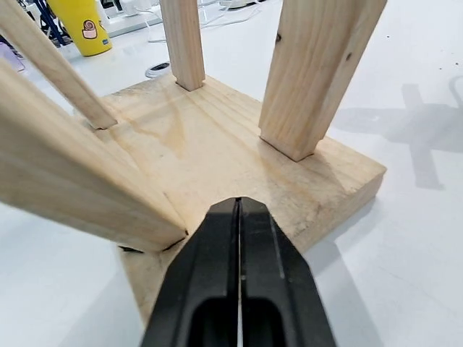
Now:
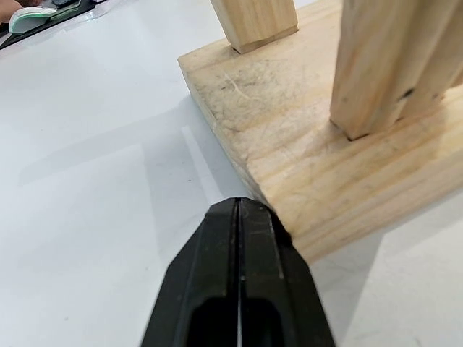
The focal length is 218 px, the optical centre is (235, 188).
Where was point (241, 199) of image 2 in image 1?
on the gripper
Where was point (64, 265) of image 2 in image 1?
out of view
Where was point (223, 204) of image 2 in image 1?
on the gripper
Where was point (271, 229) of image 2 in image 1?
on the gripper
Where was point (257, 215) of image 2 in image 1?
on the gripper
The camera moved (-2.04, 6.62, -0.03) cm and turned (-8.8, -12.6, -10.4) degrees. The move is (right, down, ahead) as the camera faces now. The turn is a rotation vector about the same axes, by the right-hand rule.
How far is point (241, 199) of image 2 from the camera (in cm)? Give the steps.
In image 1: it moves with the camera, so can't triangulate
Estimated depth ≈ 8.3 cm
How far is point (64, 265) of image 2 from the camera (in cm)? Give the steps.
In image 1: out of view, so can't triangulate
Estimated depth ≈ 11.1 cm
